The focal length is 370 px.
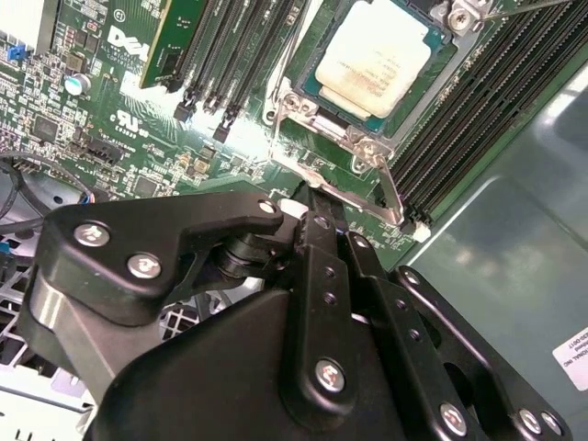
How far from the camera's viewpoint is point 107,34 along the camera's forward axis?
0.17 m

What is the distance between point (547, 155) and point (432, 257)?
0.262 feet

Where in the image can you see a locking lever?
(393, 196)

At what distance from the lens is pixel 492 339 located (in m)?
0.16

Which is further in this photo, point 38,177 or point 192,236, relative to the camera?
point 38,177

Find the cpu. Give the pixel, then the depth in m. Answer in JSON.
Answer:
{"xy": [376, 53], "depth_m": 0.166}

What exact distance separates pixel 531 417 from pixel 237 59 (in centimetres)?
17.1

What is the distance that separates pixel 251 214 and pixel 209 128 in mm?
101

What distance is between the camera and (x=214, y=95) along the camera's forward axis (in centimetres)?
18.0

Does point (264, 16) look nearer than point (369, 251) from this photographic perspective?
No

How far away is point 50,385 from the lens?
0.19m

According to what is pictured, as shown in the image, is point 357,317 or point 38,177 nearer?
point 357,317

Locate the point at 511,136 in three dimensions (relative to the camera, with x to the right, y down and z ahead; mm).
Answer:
(117, -44, 193)

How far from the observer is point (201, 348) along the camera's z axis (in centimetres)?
6.3

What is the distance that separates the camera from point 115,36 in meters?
0.17

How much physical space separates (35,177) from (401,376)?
0.24m

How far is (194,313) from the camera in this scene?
26.7 cm

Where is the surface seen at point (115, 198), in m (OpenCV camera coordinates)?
(-0.106, -0.012, 0.217)

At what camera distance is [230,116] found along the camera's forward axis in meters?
0.19
